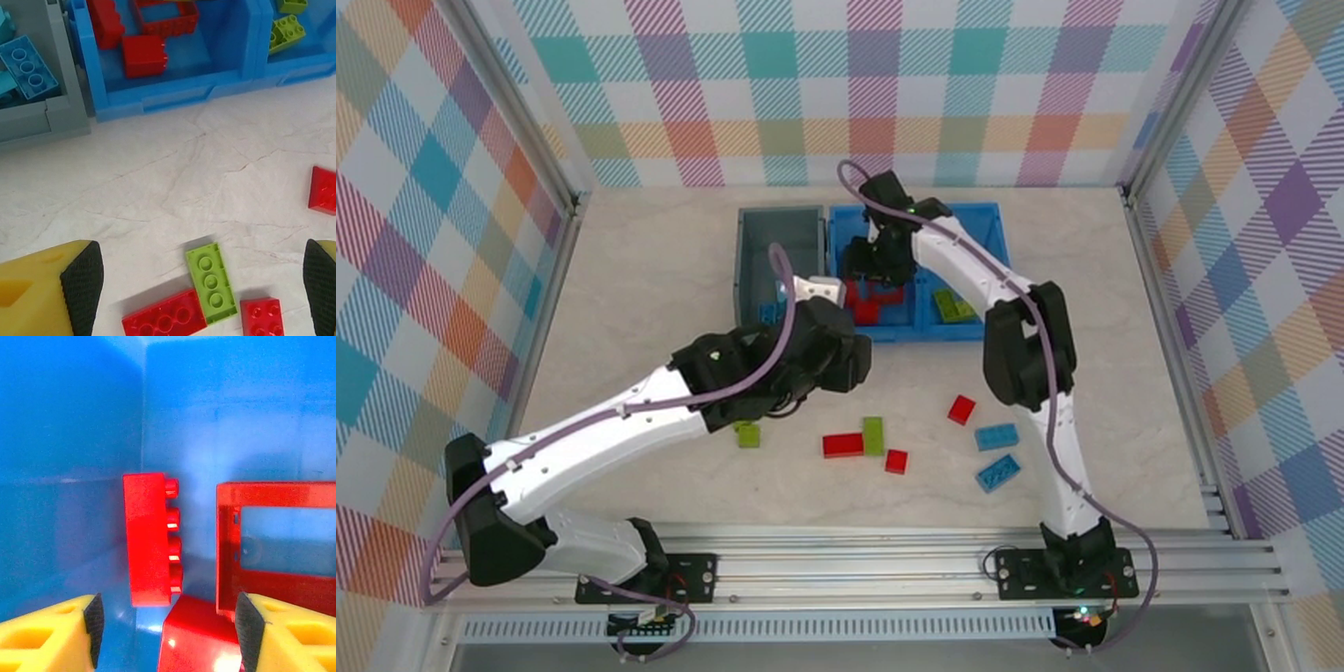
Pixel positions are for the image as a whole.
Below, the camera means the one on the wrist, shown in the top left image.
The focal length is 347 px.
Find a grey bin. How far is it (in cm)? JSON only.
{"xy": [12, 123], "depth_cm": 27.3}
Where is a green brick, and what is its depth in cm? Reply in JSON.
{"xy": [210, 290], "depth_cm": 30.6}
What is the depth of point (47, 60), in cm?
35.5
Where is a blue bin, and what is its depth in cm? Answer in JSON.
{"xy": [188, 97], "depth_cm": 33.4}
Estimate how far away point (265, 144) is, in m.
0.378
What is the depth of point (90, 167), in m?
0.331
